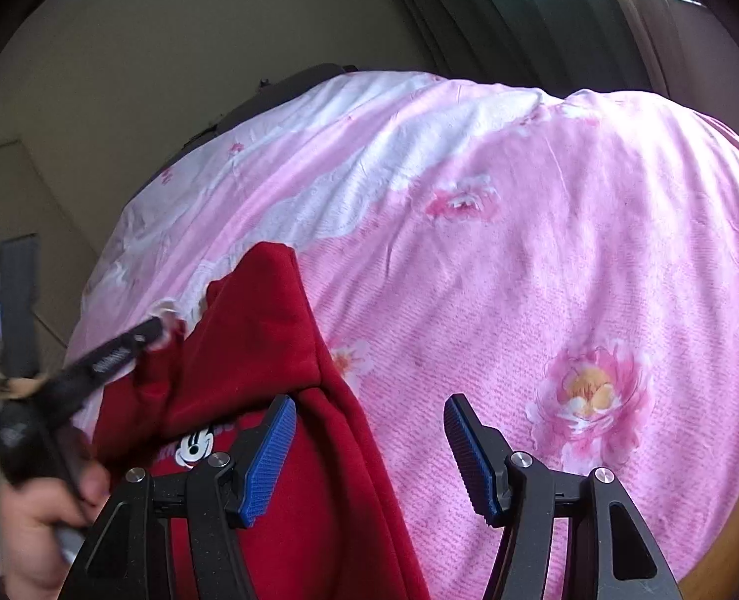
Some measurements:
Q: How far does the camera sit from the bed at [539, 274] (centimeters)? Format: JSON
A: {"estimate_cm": 19.1}
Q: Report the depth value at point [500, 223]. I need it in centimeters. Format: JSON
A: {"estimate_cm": 22.8}
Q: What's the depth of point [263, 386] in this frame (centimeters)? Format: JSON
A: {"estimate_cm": 22.2}
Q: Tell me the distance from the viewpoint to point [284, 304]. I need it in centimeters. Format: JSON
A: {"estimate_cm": 25.4}
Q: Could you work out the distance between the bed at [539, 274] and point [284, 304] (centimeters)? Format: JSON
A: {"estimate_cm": 20.3}
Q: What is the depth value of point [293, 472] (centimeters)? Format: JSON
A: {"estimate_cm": 16.9}
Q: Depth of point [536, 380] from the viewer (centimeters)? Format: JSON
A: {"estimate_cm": 15.4}
